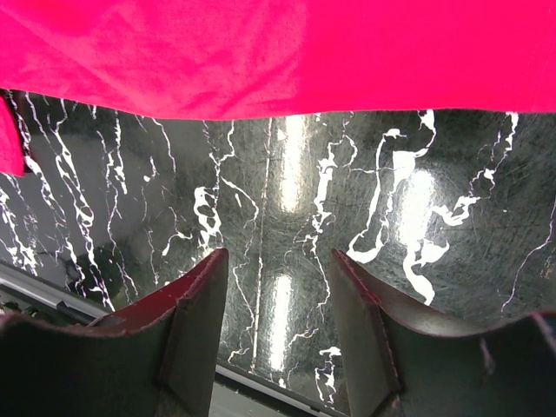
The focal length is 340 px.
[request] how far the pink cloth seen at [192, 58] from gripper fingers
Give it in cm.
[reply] 15.2 cm
